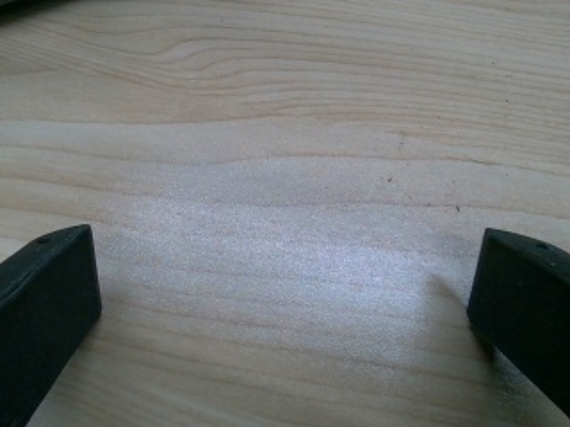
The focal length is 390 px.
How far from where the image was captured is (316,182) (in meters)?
0.15

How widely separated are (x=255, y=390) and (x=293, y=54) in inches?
5.69

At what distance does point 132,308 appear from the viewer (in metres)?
0.12

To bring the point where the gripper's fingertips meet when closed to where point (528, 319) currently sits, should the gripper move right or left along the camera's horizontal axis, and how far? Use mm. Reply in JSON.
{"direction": "right", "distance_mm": 51}

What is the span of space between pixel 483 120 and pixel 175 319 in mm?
146

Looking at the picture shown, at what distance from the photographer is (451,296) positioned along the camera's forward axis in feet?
0.44

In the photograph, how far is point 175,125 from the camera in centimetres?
16.0

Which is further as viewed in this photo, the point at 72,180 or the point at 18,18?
the point at 18,18

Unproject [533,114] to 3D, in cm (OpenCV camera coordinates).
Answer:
(10.3, -4.1, 17.2)

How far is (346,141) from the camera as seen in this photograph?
0.16 m

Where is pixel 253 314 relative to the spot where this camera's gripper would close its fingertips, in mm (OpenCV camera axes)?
(-9, 26, 14)

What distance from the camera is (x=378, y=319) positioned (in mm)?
128

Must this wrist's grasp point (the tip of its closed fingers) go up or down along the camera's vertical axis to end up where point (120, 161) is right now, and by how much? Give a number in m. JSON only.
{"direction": "up", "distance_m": 0.028}

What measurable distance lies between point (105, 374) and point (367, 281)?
89mm

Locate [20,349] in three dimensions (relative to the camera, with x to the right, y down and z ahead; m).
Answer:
(-0.047, 0.024, 0.064)

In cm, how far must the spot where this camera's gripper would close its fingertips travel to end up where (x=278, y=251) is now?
2.5

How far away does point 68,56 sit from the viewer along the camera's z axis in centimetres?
17.5

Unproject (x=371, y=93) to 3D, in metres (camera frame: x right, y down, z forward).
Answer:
(0.037, -0.052, 0.173)

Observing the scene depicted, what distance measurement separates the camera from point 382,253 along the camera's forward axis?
0.14 meters

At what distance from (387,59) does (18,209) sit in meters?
0.17

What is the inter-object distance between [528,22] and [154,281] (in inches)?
8.37

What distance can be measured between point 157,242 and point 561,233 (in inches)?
5.66

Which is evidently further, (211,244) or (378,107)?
(378,107)

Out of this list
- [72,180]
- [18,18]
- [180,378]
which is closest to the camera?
[180,378]

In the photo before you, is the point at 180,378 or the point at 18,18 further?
the point at 18,18

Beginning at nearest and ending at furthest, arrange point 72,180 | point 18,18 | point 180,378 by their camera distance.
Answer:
point 180,378 < point 72,180 < point 18,18

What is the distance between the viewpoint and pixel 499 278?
0.09 metres
